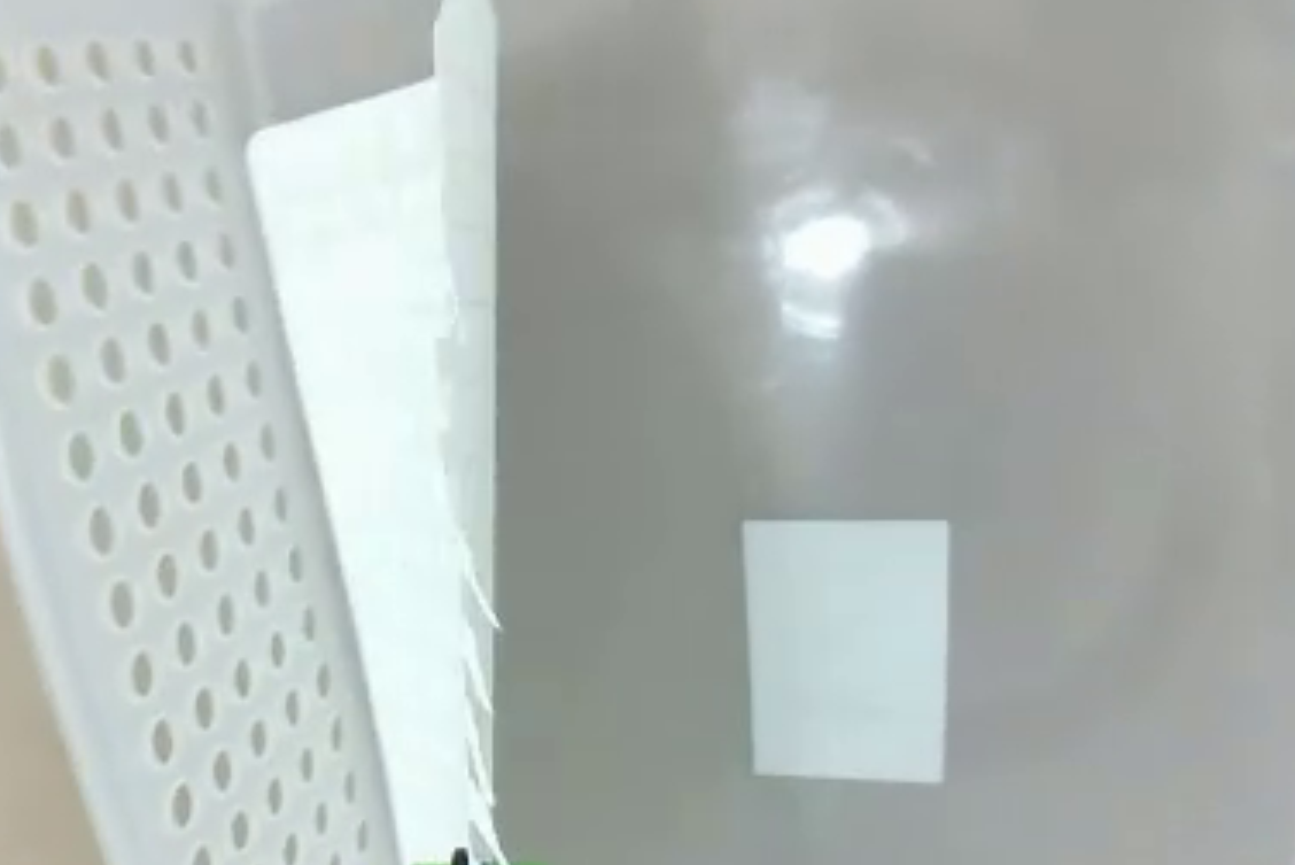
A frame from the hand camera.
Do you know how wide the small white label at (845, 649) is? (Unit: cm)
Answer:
About 3.6 centimetres
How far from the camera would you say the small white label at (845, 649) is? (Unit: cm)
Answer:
About 21.5 centimetres
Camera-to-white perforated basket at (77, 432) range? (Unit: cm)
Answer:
About 17.9 centimetres
